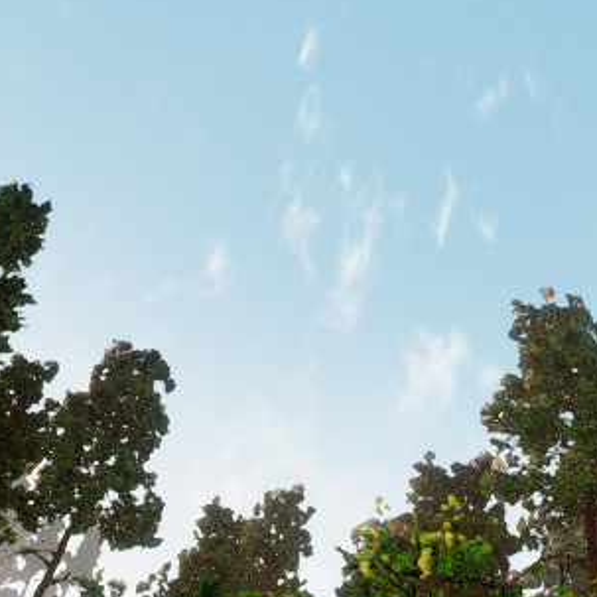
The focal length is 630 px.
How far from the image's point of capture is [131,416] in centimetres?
4427

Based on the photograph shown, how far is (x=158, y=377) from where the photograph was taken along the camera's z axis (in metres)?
50.5

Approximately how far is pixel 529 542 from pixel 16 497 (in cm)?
3363

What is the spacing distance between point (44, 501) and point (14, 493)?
165 cm

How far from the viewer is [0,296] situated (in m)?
38.2

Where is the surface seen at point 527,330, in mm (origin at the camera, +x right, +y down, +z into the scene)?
(22727, 3253, 59094)

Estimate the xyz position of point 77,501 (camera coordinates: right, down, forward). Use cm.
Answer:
(-1236, 1210, 3877)

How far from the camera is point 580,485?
41.5 m

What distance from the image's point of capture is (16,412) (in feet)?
135

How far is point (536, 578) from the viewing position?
64548mm

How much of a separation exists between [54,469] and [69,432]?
299cm

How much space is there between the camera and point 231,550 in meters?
48.1

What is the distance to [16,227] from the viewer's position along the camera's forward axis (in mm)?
45754

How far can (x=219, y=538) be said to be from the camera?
47795 mm

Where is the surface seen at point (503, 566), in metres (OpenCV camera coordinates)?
(17.34, 22.81, 49.00)

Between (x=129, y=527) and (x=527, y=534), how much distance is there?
2824 cm
